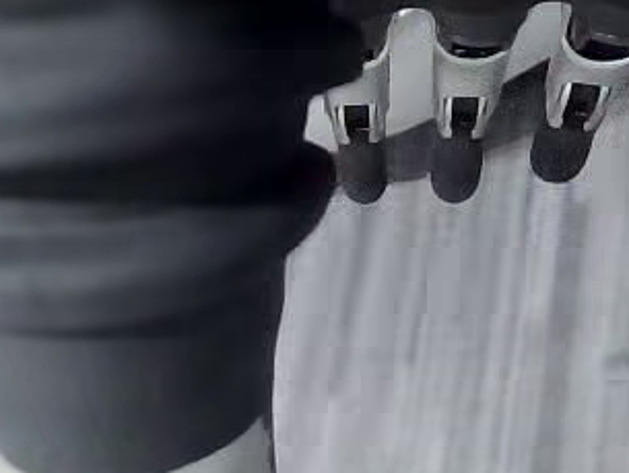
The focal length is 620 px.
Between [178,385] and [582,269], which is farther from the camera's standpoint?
[582,269]

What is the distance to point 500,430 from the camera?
2.247 ft

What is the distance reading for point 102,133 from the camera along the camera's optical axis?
46mm

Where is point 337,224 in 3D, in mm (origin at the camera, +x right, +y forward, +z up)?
(41, 1082, 20)

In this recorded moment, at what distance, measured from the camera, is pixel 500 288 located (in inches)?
30.12

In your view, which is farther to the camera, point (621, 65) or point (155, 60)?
point (621, 65)

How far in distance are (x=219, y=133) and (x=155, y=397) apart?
0.021 meters

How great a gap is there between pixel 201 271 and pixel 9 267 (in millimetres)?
14

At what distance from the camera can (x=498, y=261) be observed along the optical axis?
78.5cm

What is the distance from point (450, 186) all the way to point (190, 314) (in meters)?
0.145

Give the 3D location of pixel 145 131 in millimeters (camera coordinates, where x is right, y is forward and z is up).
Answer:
(-12, 46, 7)

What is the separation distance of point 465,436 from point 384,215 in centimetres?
39.2

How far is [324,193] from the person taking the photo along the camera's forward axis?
0.062 meters

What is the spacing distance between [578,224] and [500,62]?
2.123 feet

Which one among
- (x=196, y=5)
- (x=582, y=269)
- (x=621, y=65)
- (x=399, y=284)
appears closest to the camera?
(x=196, y=5)

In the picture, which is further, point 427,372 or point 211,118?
point 427,372

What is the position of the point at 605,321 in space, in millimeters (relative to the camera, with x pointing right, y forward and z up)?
(318, 647, -91)

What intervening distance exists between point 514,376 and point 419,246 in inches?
10.40

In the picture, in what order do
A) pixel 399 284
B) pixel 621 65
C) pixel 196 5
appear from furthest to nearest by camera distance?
pixel 399 284
pixel 621 65
pixel 196 5

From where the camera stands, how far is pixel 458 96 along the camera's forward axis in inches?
5.76

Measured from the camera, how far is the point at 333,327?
97.9 centimetres

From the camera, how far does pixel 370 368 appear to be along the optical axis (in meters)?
0.880

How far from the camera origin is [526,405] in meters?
0.674
